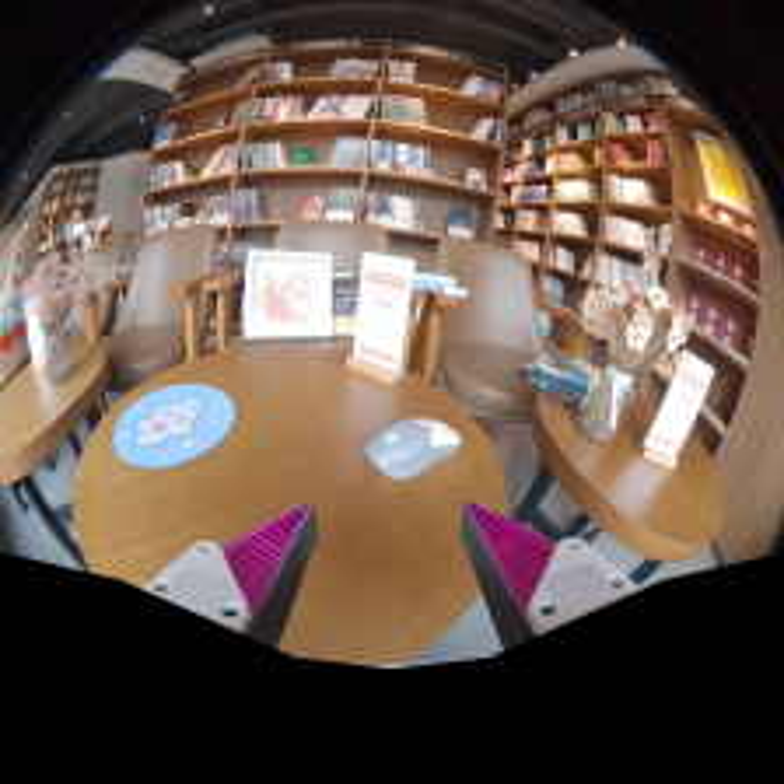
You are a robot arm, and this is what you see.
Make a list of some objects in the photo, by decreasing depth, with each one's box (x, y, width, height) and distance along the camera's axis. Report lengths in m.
- book: [448, 206, 28, 32], 1.856 m
- book: [301, 192, 25, 28], 1.811 m
- book: [326, 189, 34, 31], 1.642 m
- book: [466, 164, 20, 25], 1.622 m
- book: [290, 147, 25, 21], 1.562 m
- brown leather chair: [434, 238, 105, 182], 1.148 m
- brown leather chair: [206, 220, 182, 134], 1.036 m
- white framed picture: [245, 248, 87, 92], 0.905 m
- brown leather chair: [102, 224, 115, 164], 0.822 m
- white sign stand: [346, 252, 70, 133], 0.487 m
- glass vase: [578, 354, 62, 90], 0.438 m
- computer mouse: [364, 420, 98, 60], 0.345 m
- round blue mouse pad: [112, 385, 122, 84], 0.342 m

